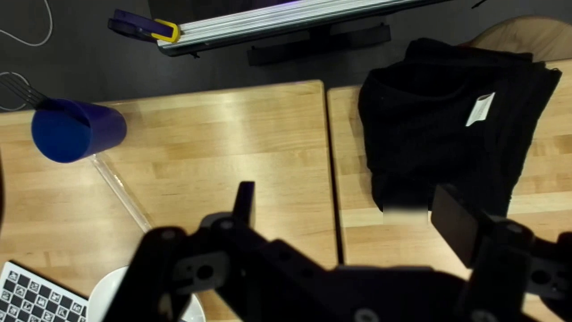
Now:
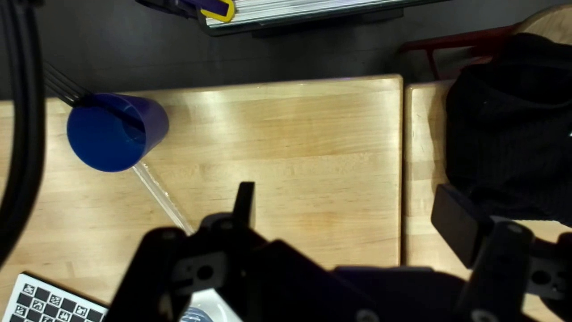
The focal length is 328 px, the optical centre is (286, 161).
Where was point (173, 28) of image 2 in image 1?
[180, 60]
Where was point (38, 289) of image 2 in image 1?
[21, 276]
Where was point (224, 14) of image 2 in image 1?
[170, 36]
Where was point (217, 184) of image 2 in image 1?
[168, 181]
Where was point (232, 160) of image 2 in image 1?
[180, 159]
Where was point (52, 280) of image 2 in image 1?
[33, 268]
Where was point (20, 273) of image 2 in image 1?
[7, 261]
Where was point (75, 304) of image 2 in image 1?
[50, 290]
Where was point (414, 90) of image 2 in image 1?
[333, 93]
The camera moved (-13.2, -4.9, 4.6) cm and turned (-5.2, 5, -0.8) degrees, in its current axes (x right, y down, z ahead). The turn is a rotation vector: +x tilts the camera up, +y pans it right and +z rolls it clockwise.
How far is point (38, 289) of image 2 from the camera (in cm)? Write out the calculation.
Same point in image 1: (21, 276)
Lens distortion: small
Corrected for the turn = (21, 276) rotated by (5.2, -5, 0.8) degrees = (-23, 247)
Disparity in x = -23 - 38 = -61 px
Pixels from centre = -23 - 286 = -309 px
Depth = (focal length × move right - pixels from centre × move ahead) / disparity = (328 × (-13.2) - (-309) × 4.6) / (-61) = (-4329.6 - (-1421.4)) / (-61) = -2908.2 / (-61) = 47.7 cm
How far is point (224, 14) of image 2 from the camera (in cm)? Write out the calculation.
Same point in image 1: (170, 36)
Lens distortion: small
Corrected for the turn = (170, 36) rotated by (5.2, -5, 0.8) degrees = (133, -7)
Disparity in x = 133 - 224 = -91 px
Pixels from centre = 133 - 286 = -153 px
Depth = (focal length × move right - pixels from centre × move ahead) / disparity = (328 × (-13.2) - (-153) × 4.6) / (-91) = (-4329.6 - (-703.8)) / (-91) = -3625.8 / (-91) = 39.8 cm
